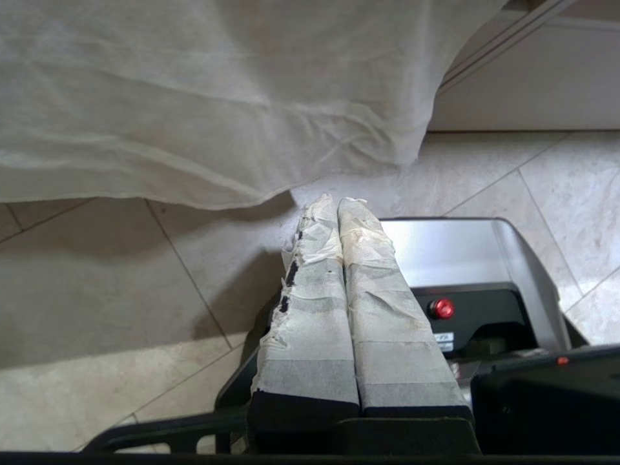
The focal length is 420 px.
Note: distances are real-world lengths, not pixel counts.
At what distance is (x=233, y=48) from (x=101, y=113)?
0.12 meters

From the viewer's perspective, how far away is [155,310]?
66.9 centimetres

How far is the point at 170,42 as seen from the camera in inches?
12.73

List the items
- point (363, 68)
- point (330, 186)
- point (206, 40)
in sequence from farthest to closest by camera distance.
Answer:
point (330, 186), point (363, 68), point (206, 40)

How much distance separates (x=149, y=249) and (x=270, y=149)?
34.3cm

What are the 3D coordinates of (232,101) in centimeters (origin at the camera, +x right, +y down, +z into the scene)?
(-7.1, -11.9, 38.1)

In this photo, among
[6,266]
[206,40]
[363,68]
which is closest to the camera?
[206,40]

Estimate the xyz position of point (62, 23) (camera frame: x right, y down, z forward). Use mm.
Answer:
(-172, -145, 286)

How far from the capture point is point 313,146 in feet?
1.50

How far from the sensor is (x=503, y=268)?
1.901 feet

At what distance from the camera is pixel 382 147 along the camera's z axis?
1.591 feet

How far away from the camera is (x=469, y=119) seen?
73.5cm

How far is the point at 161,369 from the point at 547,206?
84.9cm

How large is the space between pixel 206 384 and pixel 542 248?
0.74m

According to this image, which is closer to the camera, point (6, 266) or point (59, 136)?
point (59, 136)

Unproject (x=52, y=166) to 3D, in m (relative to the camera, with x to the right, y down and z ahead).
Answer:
(-0.226, -0.058, 0.362)

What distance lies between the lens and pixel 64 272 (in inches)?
24.89

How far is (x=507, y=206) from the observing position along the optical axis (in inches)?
35.22

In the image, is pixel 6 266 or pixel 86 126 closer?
pixel 86 126

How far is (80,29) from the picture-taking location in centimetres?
29.3

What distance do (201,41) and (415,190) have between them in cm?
58.3

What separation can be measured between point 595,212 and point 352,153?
2.543 feet

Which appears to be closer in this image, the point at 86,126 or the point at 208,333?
the point at 86,126
